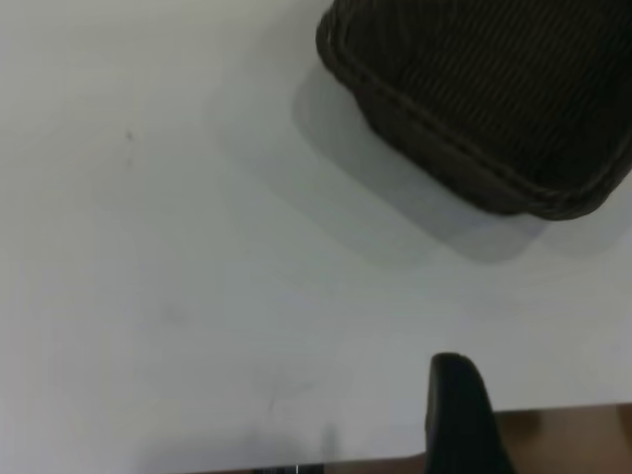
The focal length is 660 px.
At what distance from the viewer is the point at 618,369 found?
1.497 feet

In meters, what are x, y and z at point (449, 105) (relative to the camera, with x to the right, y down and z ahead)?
(0.098, -0.096, 0.488)

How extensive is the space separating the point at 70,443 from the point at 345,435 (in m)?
0.173

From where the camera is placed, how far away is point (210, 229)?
0.466 meters

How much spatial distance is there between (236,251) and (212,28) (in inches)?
7.01

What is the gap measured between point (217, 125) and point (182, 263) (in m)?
0.107

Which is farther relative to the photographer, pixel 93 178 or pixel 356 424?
pixel 93 178

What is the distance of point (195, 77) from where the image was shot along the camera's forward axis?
19.71 inches

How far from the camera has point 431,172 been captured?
1.577ft

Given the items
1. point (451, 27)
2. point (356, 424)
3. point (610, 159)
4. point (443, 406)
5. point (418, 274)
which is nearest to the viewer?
point (443, 406)

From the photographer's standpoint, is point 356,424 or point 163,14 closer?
point 356,424

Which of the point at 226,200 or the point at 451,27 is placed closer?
the point at 226,200

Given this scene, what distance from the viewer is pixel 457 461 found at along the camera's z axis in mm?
89

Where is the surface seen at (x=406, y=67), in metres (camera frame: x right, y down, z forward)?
(0.066, -0.125, 0.493)

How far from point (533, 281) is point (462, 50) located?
179 millimetres

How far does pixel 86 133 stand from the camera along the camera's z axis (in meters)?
0.482

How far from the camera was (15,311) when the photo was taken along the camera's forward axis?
0.441 metres

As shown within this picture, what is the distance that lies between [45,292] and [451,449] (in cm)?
40.6

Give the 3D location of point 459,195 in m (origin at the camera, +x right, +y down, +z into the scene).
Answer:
(0.104, -0.030, 0.482)

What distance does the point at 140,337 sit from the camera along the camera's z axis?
441mm

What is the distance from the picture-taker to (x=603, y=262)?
478 millimetres

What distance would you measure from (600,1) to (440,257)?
0.242 metres

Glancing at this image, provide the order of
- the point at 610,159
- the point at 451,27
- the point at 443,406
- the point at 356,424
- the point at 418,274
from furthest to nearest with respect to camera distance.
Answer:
the point at 451,27
the point at 418,274
the point at 356,424
the point at 610,159
the point at 443,406
